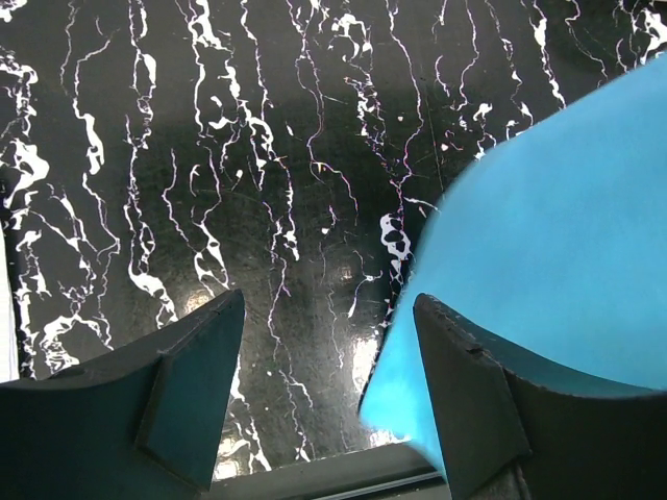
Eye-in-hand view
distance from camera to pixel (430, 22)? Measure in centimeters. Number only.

38.3

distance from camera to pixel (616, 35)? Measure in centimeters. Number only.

40.2

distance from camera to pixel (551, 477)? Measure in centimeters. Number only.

6.5

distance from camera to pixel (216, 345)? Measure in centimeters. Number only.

11.5

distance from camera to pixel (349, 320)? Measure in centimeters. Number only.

35.9

